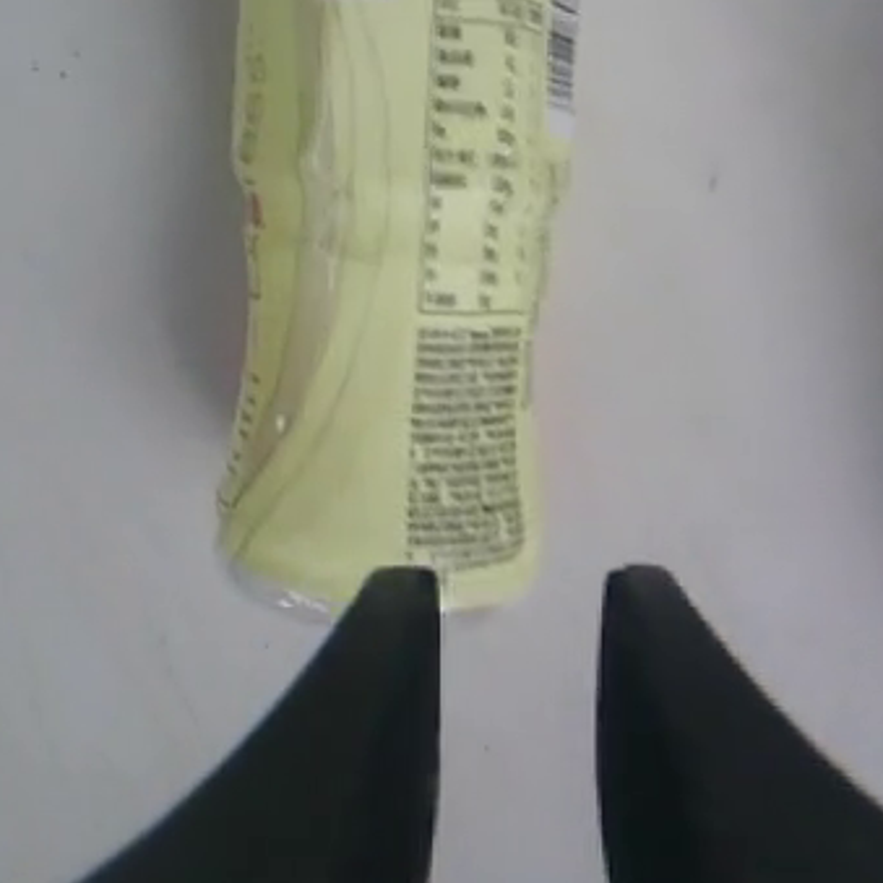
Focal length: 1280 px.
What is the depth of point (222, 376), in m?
0.286
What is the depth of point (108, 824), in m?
0.298
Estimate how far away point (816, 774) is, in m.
0.083
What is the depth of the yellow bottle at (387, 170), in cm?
23.0
